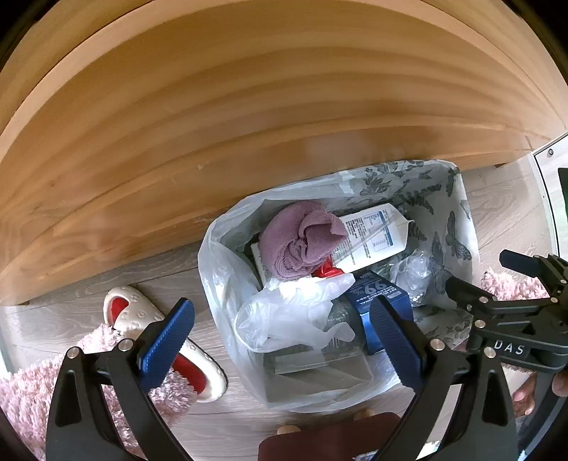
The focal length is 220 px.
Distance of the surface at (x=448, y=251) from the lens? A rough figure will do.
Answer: 199 mm.
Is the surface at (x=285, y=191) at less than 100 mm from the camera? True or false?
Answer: False.
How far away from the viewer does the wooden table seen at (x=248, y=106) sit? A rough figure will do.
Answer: 76 mm.
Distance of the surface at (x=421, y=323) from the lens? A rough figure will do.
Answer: 220 mm.
